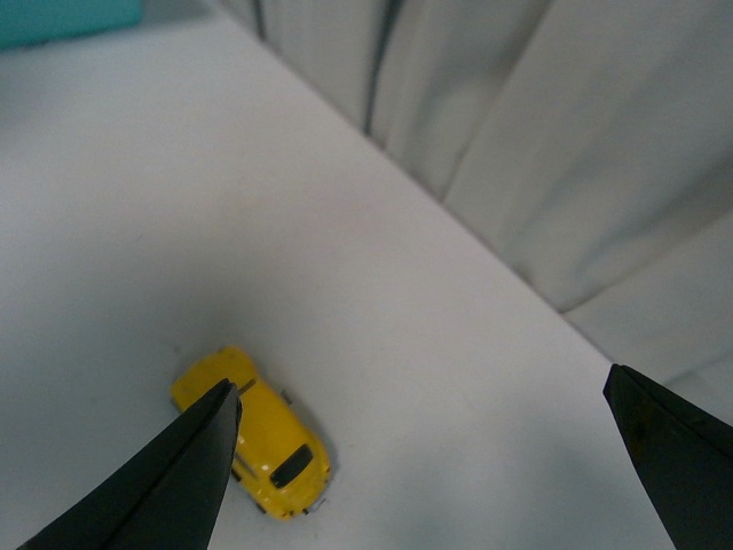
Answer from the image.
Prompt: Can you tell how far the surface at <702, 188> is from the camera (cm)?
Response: 25.4cm.

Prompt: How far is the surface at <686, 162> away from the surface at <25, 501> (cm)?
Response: 40.7cm.

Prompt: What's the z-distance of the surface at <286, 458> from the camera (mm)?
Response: 245mm.

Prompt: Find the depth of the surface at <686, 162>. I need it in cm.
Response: 24.8cm.

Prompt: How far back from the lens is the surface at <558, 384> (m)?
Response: 0.369m.

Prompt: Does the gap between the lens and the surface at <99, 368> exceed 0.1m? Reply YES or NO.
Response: YES.

